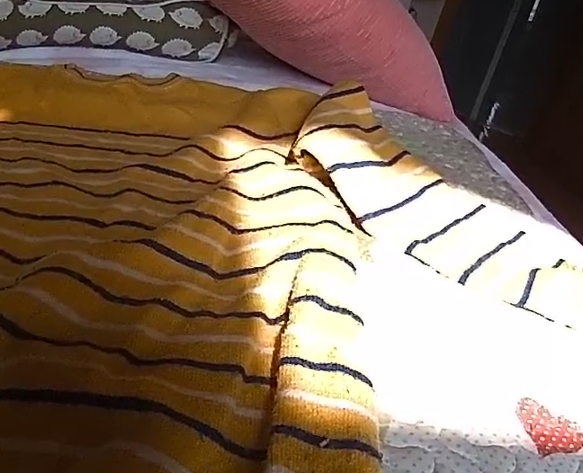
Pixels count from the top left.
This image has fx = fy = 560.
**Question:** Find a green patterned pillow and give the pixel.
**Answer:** <80, 21>

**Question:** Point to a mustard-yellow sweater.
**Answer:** <8, 322>

